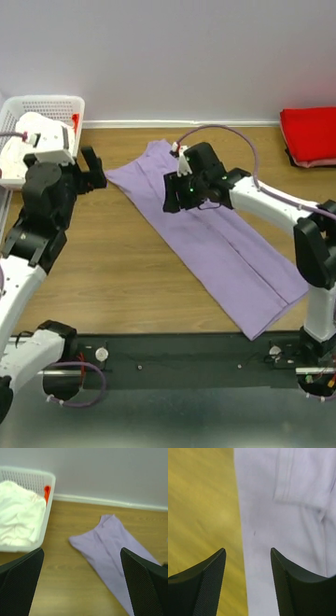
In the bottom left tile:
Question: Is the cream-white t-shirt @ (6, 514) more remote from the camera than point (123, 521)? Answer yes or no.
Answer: no

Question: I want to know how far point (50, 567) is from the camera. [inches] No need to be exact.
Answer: 18 in

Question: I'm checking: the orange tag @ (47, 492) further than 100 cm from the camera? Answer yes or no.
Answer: no

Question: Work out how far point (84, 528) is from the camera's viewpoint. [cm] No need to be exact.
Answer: 56 cm

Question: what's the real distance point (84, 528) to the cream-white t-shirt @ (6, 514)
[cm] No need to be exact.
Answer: 28 cm

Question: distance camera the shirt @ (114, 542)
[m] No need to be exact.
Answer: 0.53 m

